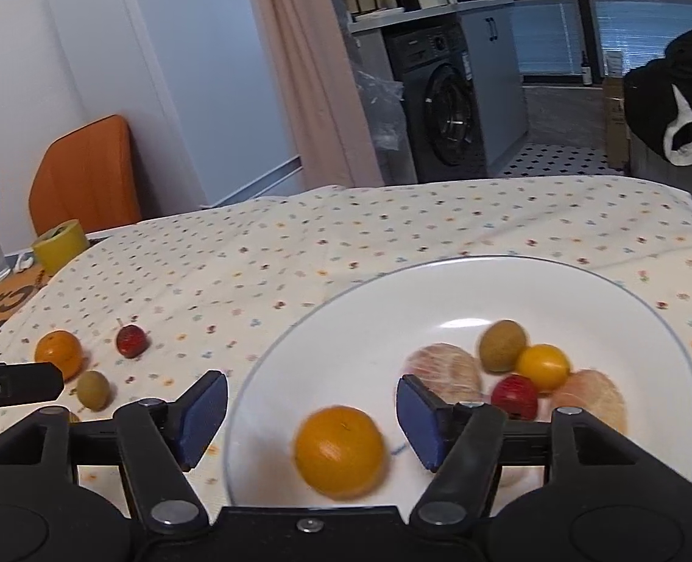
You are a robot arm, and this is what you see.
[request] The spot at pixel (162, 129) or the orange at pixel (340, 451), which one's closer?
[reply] orange at pixel (340, 451)
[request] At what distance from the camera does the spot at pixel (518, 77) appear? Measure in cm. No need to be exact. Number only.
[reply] 227
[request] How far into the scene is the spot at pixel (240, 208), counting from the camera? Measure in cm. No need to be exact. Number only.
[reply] 55
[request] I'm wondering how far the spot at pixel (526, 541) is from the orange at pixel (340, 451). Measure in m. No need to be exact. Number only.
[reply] 0.13
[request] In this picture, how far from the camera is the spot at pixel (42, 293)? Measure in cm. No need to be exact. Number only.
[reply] 46
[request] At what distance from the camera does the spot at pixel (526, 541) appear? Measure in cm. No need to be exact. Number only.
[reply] 5
